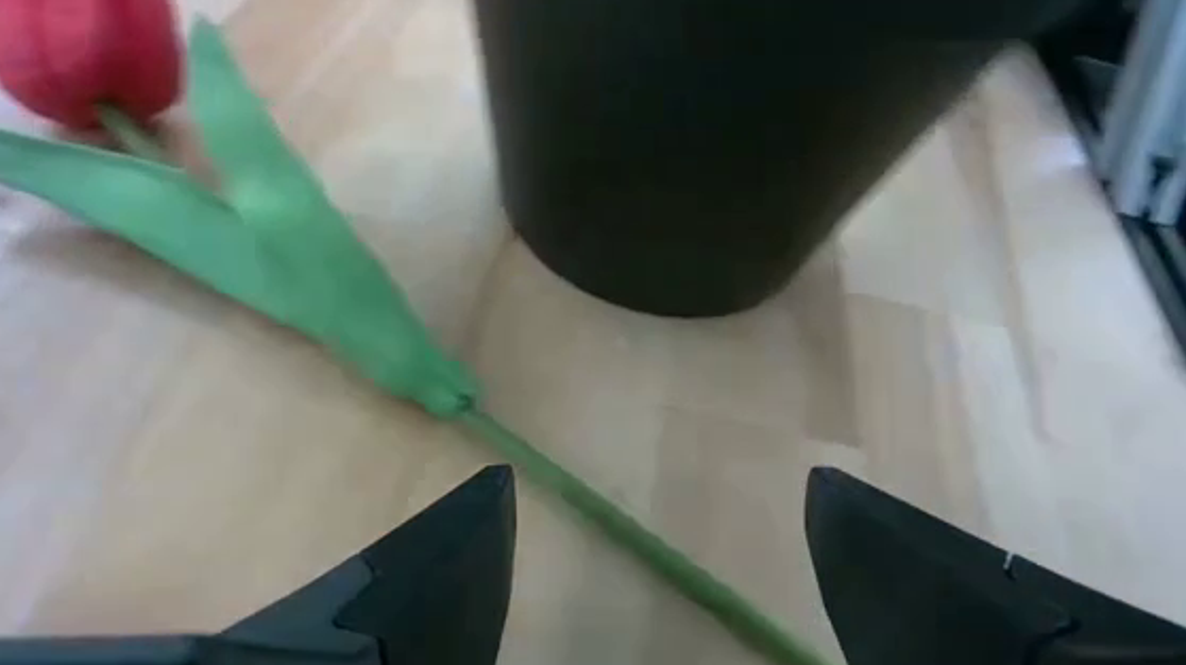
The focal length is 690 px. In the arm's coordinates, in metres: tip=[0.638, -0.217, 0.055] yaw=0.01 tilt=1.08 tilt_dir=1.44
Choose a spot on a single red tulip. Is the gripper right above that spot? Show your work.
Single red tulip: pixel (83, 54)
Going straight down, the gripper lands at: (642, 533)
Error right in the image ≈ -0.118 m
Error up in the image ≈ 0.081 m
Image right, in the arm's axes = (cos(yaw), sin(yaw)) = (cos(0.01), sin(0.01)) = (1.000, 0.010)
Image up, in the arm's axes = (-sin(yaw), cos(yaw)) = (-0.010, 1.000)
Move = error right * image right + error up * image up = -0.118 * (1.000, 0.010) + 0.081 * (-0.010, 1.000) = (-0.119, 0.080) m
New position = tip + move = (0.638, -0.217) + (-0.119, 0.080) = (0.519, -0.137) m
Distance to move = sqrt((-0.119)^2 + 0.080^2) = 0.143 m
Lined up (within 0.02 m)? 0.143 >= 0.02, so no
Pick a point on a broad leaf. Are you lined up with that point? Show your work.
Broad leaf: pixel (236, 224)
Going straight down, the gripper lands at: (642, 533)
Error right in the image ≈ -0.081 m
Error up in the image ≈ 0.050 m
Image right, in the arm's axes = (cos(yaw), sin(yaw)) = (cos(0.01), sin(0.01)) = (1.000, 0.010)
Image up, in the arm's axes = (-sin(yaw), cos(yaw)) = (-0.010, 1.000)
Move = error right * image right + error up * image up = -0.081 * (1.000, 0.010) + 0.050 * (-0.010, 1.000) = (-0.082, 0.049) m
New position = tip + move = (0.638, -0.217) + (-0.082, 0.049) = (0.556, -0.168) m
Distance to move = sqrt((-0.082)^2 + 0.049^2) = 0.096 m
Lined up (within 0.02 m)? 0.096 >= 0.02, so no
